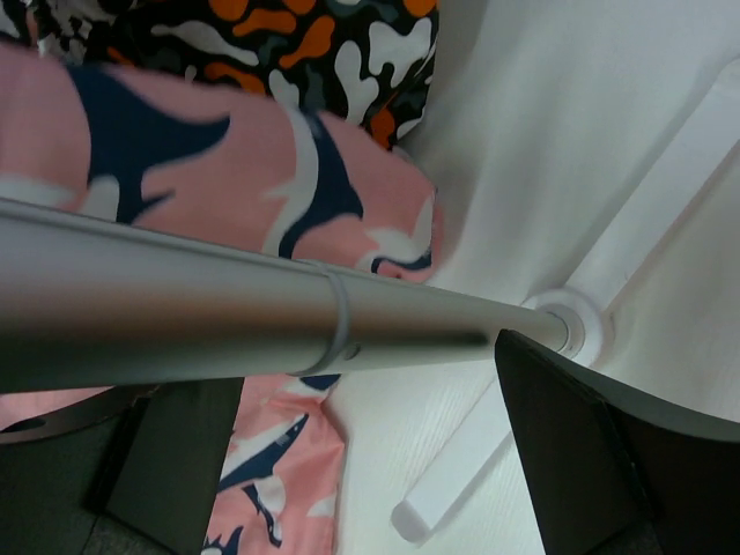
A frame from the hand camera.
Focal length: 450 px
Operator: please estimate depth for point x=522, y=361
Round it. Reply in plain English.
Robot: From where the picture was taken, point x=522, y=361 is about 13 cm away.
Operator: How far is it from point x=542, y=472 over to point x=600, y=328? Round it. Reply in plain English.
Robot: Point x=542, y=472 and point x=600, y=328 sit about 19 cm from each other.
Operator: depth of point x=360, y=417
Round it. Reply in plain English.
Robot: The range from the camera to point x=360, y=417 is 38 cm.
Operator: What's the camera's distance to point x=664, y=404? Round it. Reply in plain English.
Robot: Point x=664, y=404 is at a depth of 8 cm.
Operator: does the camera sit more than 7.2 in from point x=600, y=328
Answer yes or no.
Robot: Yes
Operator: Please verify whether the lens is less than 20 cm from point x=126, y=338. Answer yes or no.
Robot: Yes
